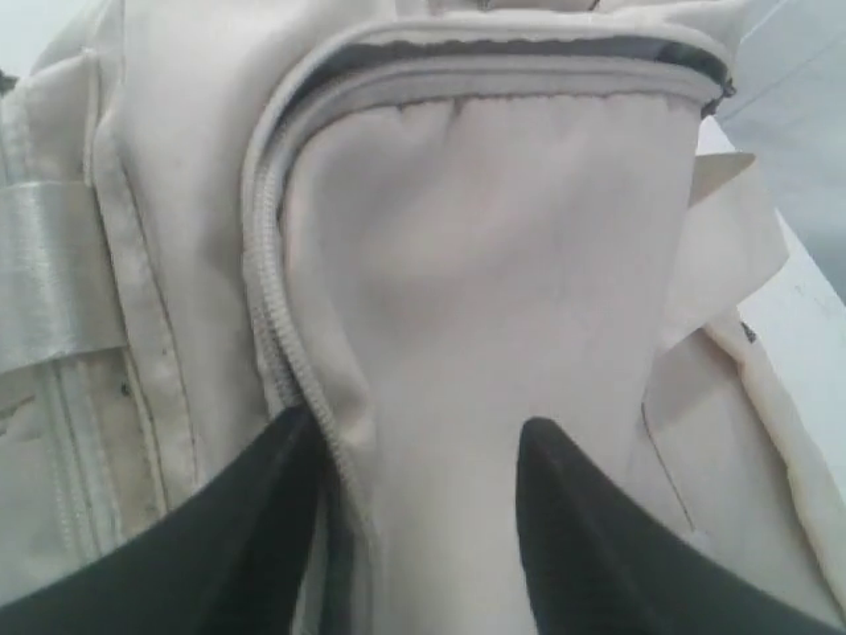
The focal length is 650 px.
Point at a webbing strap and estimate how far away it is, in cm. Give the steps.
Location: (60, 311)
Edge pixels: (29, 182), (63, 356)
Size in the image = √((63 − 29)² + (356 − 182)²) = 177 px
Physical size ≈ 3.7 cm
Distance = focal length × physical size / size in the image = 650 × 3.7 / 177 = 13.6 cm
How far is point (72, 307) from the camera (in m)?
0.134
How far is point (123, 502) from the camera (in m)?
0.135
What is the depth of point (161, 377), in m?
0.138
